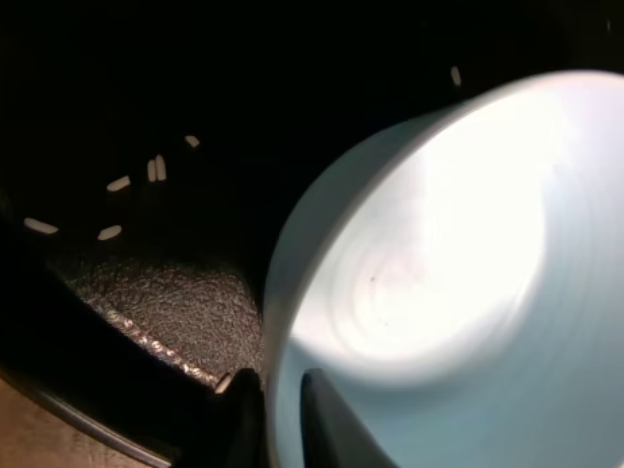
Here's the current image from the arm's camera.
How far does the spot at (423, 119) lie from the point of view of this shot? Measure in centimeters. 11.9 centimeters from the camera.
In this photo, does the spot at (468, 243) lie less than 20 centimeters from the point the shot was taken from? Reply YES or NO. YES
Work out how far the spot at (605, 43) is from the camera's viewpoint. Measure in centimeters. Depth: 13.9 centimeters.
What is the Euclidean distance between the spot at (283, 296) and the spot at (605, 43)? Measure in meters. About 0.126 meters, straight-line.
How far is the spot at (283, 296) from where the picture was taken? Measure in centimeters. The camera is 10.6 centimeters from the spot at (283, 296).
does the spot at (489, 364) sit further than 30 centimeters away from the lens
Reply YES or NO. NO
